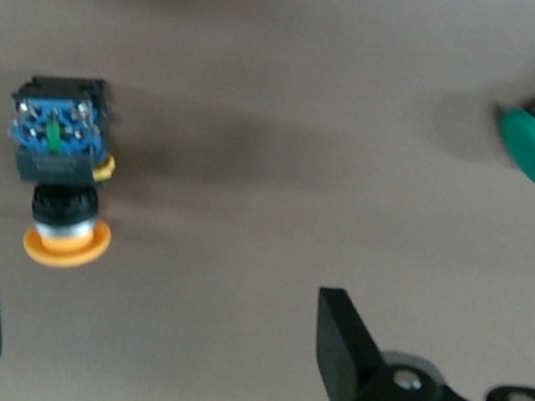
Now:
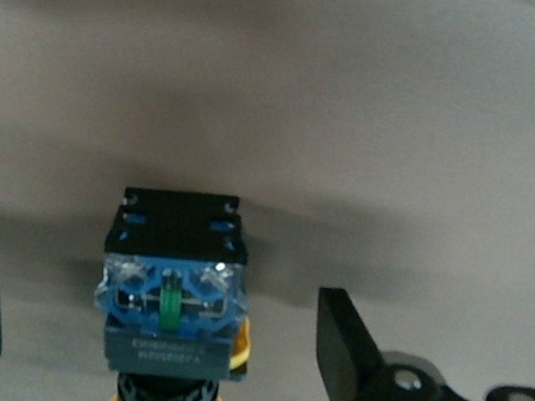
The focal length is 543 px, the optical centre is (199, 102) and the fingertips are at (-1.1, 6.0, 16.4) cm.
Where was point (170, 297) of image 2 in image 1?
[52, 127]
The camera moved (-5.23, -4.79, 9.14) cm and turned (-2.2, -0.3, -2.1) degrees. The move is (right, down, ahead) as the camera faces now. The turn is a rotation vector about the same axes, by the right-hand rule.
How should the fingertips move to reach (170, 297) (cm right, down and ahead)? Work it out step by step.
Match in image 1: (52, 127)
Lens distortion: small
With the camera's turn undone = (52, 127) rotated by (2.2, 0.3, 2.1) degrees = (55, 101)
Shift in y = 101 − 297 = -196 px
Pixels from centre = 101 − 102 = -1 px
Depth = (focal length × move down − pixels from centre × move ahead) / shift = (543 × (-4.79) − (-1) × 9.14) / (-196) = (-2600.97 − (-9.14)) / (-196) = -2591.83 / (-196) = 13.2 cm
Right of the camera = (x − centre x) × depth / focal length = (170 − 199) × 13.2 / 543 = -0.7 cm
Down from the camera = (y − centre y) × depth / focal length = (297 − 102) × 13.2 / 543 = 4.7 cm
Offset = (right, down, depth) − fingertips = (-0.7, 4.7, 13.2) − (-1.1, 6.0, 16.4) = (0.4, -1.3, -3.2) cm
Is that point where the fingertips would close? maybe
